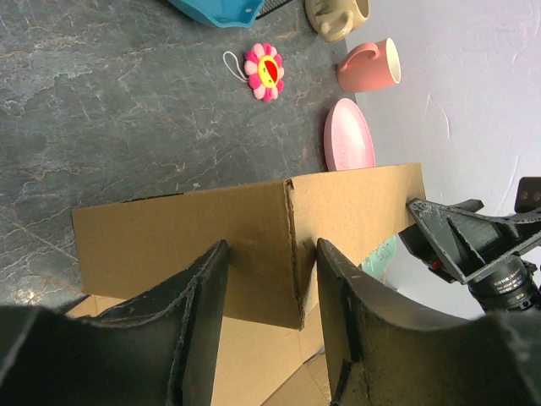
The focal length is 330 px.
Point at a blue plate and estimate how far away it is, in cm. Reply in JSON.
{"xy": [218, 13], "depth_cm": 34.0}
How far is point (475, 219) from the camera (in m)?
0.30
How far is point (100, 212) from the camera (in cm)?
21.6
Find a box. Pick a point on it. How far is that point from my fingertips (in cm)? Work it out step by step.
Where the fingertips would meet: at (271, 245), depth ~ 14.9 cm
Box: at (133, 244), depth ~ 20.0 cm
Forward = object depth - fingertip depth = 20.0 - 14.9 = 5.1 cm
Right of the fingertips ~ -8.4 cm
Down from the fingertips ~ 0.6 cm
Total distance = sqrt(forward**2 + right**2 + down**2) = sqrt(5.1**2 + (-8.4)**2 + 0.6**2) = 9.8 cm
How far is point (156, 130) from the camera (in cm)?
29.6
